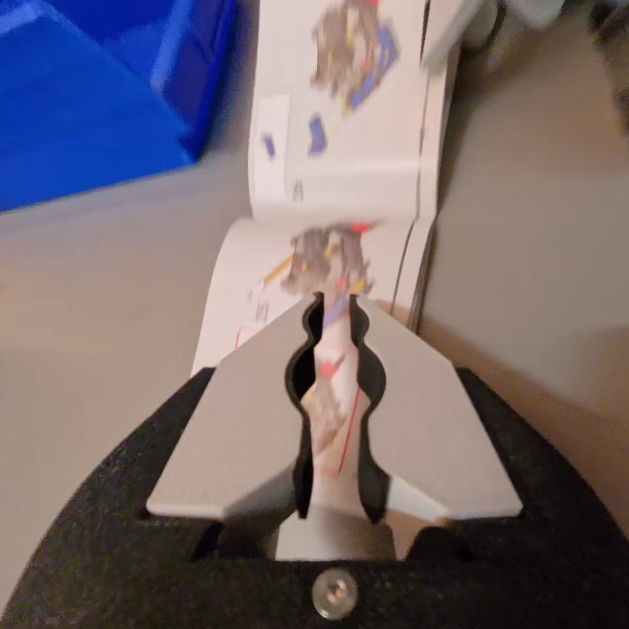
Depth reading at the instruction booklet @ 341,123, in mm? 195
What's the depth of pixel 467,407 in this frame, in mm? 81
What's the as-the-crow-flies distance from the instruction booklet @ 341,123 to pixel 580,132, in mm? 114
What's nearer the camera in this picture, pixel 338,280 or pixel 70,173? pixel 338,280
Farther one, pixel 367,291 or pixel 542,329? pixel 367,291
